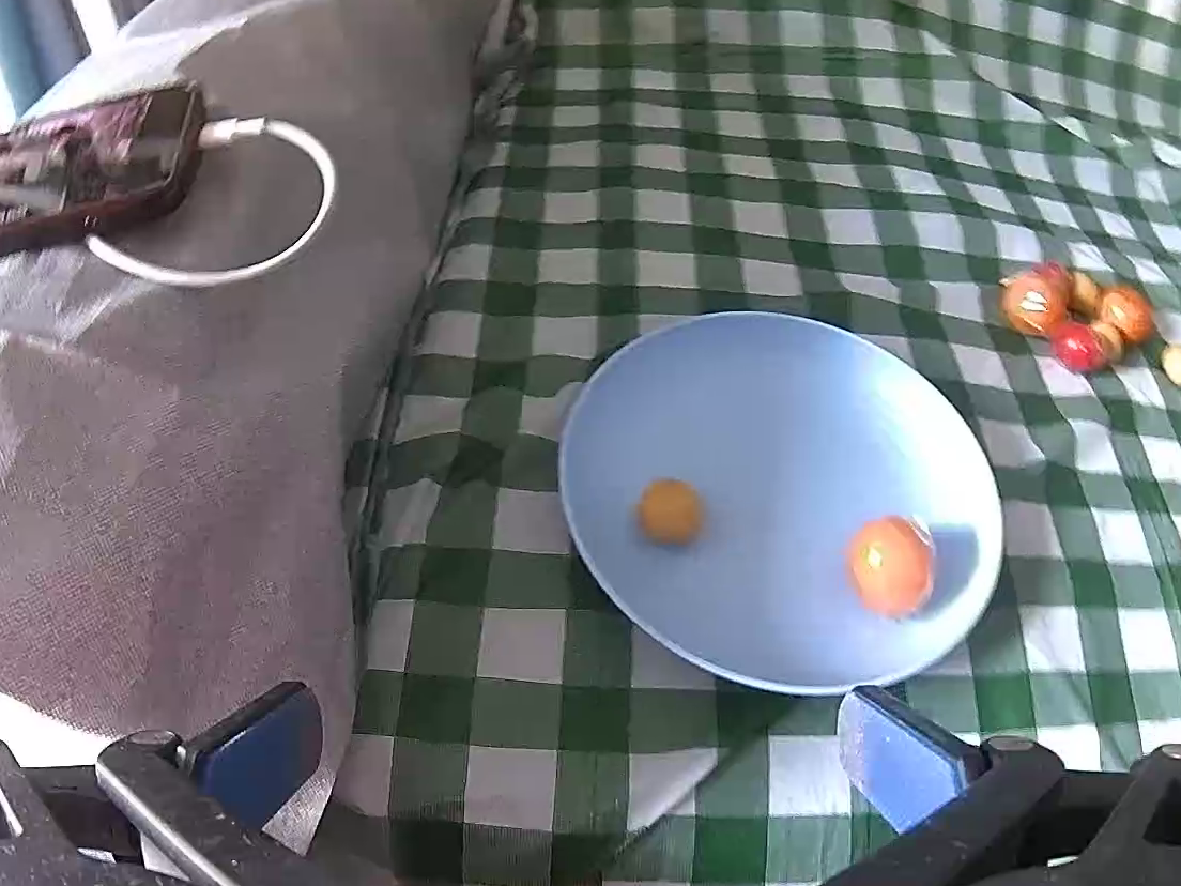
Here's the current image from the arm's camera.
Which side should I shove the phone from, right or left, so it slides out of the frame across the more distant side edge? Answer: left
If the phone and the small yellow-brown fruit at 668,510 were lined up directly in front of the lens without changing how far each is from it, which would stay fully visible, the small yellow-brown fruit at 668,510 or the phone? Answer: the phone
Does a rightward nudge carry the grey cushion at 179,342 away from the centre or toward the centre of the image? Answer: toward the centre
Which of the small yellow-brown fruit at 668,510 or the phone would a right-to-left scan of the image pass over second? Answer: the phone
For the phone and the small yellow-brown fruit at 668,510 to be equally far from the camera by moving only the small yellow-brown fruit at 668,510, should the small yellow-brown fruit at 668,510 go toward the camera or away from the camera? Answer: toward the camera
